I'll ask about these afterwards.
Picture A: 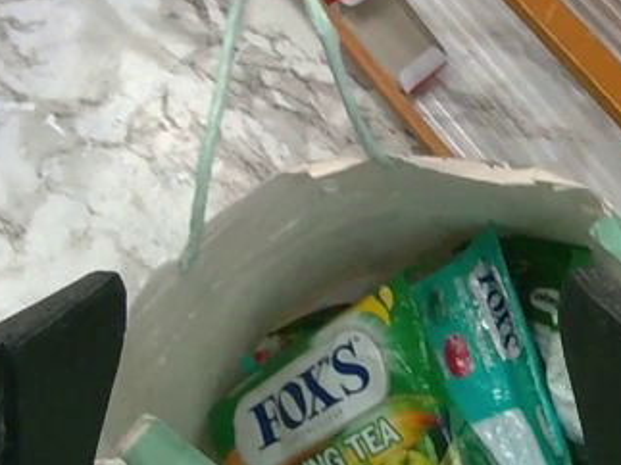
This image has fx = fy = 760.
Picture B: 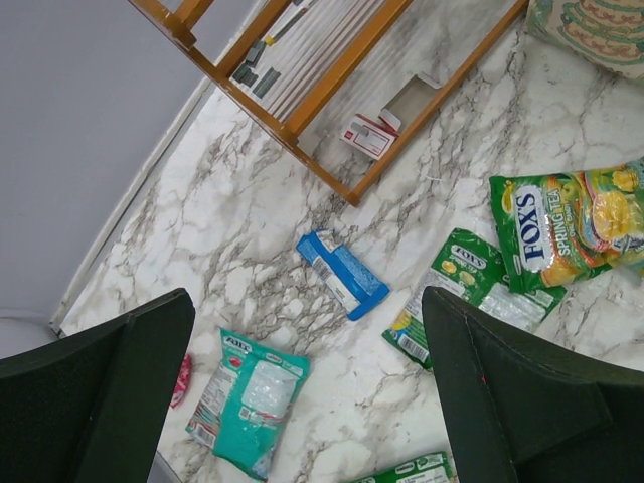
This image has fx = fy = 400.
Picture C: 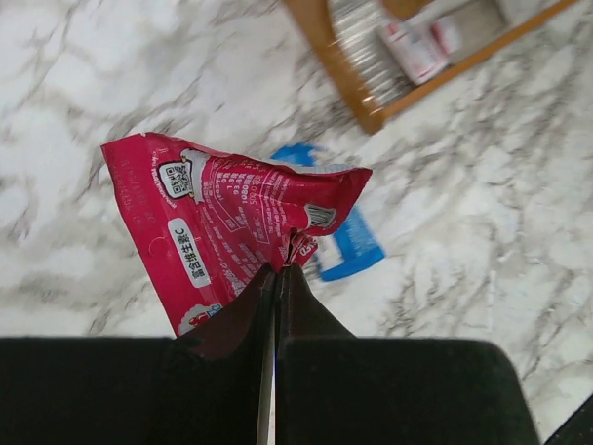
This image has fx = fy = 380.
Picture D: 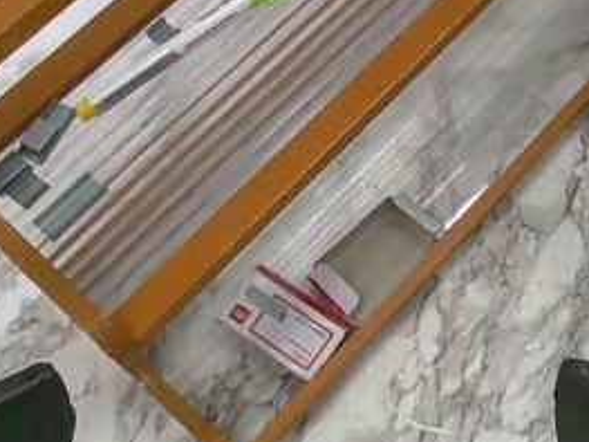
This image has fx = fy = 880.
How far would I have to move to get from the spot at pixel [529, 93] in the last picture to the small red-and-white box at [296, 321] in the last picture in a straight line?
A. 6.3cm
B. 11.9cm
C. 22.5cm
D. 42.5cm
C. 22.5cm
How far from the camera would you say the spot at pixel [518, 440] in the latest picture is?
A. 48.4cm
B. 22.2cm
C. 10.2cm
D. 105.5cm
A. 48.4cm
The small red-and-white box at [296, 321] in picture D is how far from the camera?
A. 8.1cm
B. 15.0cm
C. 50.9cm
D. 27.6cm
C. 50.9cm
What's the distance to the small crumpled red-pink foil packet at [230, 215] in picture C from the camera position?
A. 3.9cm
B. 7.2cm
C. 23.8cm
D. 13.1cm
D. 13.1cm
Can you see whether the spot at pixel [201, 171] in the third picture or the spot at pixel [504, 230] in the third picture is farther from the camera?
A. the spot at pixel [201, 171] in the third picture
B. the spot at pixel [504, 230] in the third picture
B. the spot at pixel [504, 230] in the third picture
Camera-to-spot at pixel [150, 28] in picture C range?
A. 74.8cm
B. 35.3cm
B. 35.3cm
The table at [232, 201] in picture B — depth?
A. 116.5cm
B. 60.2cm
B. 60.2cm
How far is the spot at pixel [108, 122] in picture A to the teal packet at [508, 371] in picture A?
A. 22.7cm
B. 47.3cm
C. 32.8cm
C. 32.8cm
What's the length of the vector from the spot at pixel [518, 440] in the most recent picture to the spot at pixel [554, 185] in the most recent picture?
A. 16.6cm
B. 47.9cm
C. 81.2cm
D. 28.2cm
A. 16.6cm
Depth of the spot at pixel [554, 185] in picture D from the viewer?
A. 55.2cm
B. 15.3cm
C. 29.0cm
A. 55.2cm
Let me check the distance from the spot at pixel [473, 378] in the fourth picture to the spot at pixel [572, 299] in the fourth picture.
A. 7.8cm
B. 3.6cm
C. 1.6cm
A. 7.8cm
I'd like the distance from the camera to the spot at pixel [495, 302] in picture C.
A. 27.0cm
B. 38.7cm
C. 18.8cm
B. 38.7cm
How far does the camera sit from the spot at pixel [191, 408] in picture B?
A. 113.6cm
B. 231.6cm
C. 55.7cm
C. 55.7cm
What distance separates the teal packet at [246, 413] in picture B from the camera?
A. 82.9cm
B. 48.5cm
B. 48.5cm
